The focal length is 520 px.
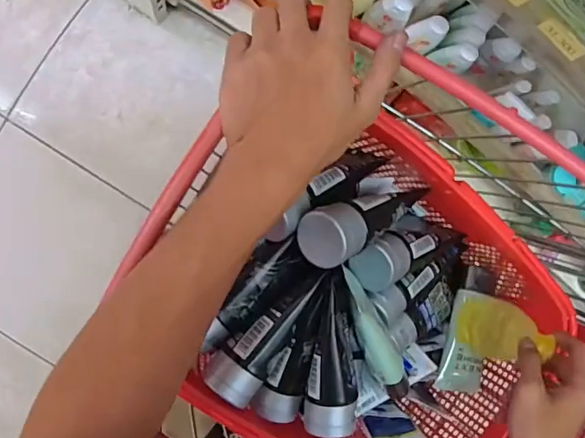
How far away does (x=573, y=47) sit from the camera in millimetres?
421

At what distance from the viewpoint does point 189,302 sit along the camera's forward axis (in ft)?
0.937

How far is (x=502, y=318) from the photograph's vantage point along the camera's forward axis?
17.86 inches

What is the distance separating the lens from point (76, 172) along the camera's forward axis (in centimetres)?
94.0

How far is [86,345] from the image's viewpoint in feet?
0.885

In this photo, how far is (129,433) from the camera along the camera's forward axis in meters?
0.264
